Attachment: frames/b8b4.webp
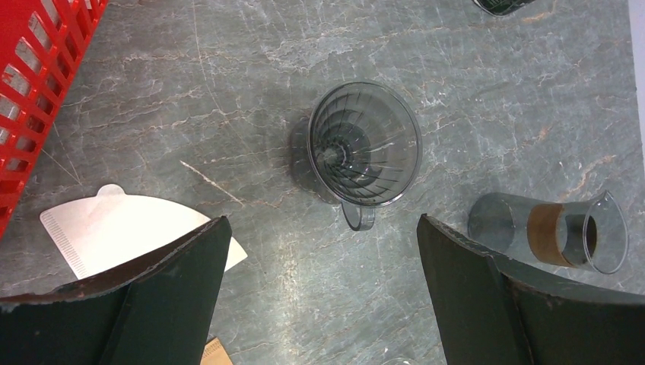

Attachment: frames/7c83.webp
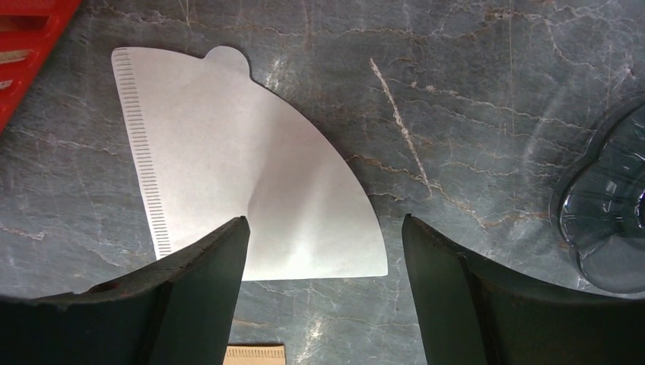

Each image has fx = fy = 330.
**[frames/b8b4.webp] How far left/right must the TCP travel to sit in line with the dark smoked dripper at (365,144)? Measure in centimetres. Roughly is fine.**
4 centimeters right

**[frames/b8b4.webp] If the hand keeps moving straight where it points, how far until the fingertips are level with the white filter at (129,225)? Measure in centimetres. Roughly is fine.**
6 centimeters

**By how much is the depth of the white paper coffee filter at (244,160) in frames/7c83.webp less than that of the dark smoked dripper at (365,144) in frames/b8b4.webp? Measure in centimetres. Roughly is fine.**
17 centimeters

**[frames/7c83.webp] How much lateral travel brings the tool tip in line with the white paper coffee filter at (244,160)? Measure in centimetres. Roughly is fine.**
4 centimeters left

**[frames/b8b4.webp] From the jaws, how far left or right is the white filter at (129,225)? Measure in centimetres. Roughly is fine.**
16 centimeters left

